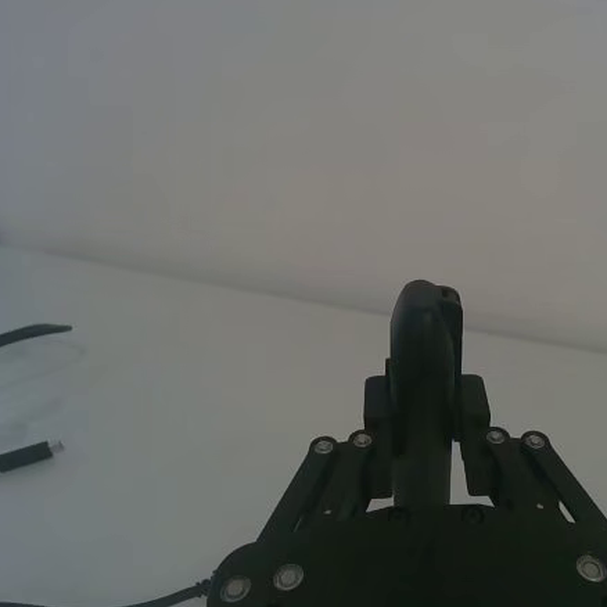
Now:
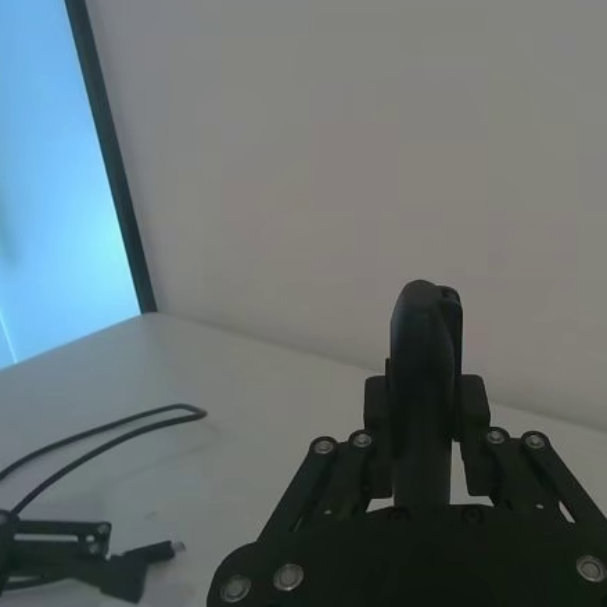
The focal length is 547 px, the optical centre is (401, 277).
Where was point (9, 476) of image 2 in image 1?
out of view
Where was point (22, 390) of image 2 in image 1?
out of view
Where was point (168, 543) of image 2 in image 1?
[45, 444]
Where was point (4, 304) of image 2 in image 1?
out of view
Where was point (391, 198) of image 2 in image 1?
[253, 118]
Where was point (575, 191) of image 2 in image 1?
[425, 114]
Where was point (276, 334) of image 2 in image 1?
[133, 260]
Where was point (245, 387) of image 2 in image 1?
[106, 308]
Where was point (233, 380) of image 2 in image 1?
[91, 303]
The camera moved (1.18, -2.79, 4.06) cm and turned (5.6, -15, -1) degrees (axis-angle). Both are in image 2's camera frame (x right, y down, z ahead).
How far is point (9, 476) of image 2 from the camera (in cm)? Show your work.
Match in image 1: out of view, so can't triangulate
Depth by eye ≈ 41.9 cm
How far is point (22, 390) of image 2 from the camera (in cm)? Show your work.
Match in image 1: out of view, so can't triangulate
Depth by eye ≈ 54.8 cm
